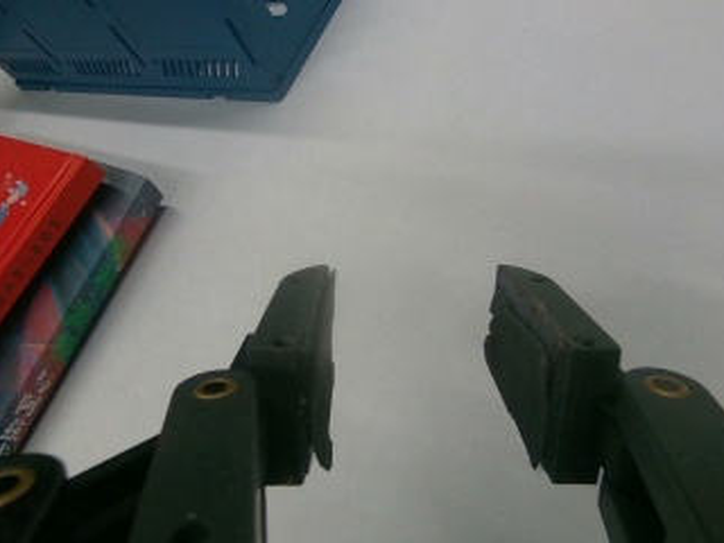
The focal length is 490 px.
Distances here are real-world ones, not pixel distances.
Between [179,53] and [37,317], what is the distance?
142mm

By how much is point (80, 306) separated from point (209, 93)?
0.432 feet

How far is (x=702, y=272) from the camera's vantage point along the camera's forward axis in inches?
5.57

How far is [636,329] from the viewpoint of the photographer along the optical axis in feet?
0.462

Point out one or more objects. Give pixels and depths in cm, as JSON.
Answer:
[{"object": "darker book", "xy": [59, 340], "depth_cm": 20.0}, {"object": "rack", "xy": [150, 44], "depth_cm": 24.9}]

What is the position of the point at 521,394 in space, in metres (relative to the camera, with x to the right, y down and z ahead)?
(0.028, 0.022, 0.086)

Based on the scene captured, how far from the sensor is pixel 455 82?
0.211 m

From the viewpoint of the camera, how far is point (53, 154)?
0.696 ft

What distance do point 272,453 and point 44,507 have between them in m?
0.030

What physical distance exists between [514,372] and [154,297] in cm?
17.2

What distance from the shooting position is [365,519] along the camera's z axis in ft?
0.469

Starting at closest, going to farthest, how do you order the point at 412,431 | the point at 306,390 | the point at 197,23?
the point at 306,390
the point at 412,431
the point at 197,23

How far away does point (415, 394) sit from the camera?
15.5cm

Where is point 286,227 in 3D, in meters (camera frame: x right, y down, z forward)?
(-0.032, -0.018, 0.206)

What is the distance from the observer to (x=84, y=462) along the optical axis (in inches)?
7.37

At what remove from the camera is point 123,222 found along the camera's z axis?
0.707ft

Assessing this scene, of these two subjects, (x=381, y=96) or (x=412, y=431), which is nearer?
(x=412, y=431)

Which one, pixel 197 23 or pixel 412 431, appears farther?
pixel 197 23
